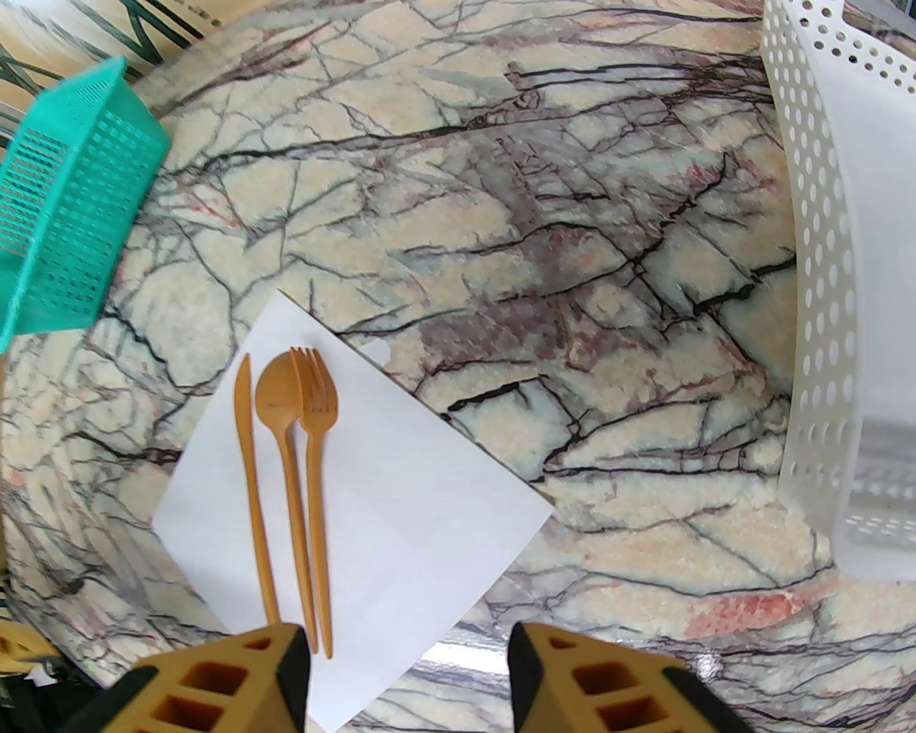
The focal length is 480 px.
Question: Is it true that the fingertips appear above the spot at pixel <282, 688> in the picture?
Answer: Yes.

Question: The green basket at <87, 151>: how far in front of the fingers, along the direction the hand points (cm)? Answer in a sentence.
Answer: Along where the gripper points, the separation between its tips and the green basket at <87, 151> is 25.9 centimetres.

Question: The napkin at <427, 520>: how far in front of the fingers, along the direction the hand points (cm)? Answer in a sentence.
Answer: Along where the gripper points, the separation between its tips and the napkin at <427, 520> is 11.0 centimetres.

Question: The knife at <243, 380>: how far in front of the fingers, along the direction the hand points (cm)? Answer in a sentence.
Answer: Along where the gripper points, the separation between its tips and the knife at <243, 380> is 18.9 centimetres.

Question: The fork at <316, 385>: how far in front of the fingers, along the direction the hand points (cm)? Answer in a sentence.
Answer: Along where the gripper points, the separation between its tips and the fork at <316, 385> is 16.3 centimetres.

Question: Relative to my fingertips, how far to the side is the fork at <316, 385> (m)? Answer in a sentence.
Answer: The side-to-side move that centers the gripper on the fork at <316, 385> is 0.053 metres left.

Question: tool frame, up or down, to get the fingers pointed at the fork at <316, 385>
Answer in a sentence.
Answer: To aim directly at the fork at <316, 385>, the end effector must shift, in its own frame, down.

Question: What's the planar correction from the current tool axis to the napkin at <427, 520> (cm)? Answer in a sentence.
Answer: In the gripper's frame, pointing the fingers straight at the napkin at <427, 520> calls for a shift of 0.5 centimetres right and 8.3 centimetres down.

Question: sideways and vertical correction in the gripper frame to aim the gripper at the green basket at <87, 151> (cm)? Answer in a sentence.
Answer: The in-plane displacement from the gripper axis to the green basket at <87, 151> amounts to 25.1 centimetres left and 11.0 centimetres up.

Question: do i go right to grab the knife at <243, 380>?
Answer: no

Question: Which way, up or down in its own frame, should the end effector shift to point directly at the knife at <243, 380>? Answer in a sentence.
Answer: To aim directly at the knife at <243, 380>, the end effector must shift, in its own frame, down.

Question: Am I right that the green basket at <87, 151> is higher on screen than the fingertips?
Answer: Yes.

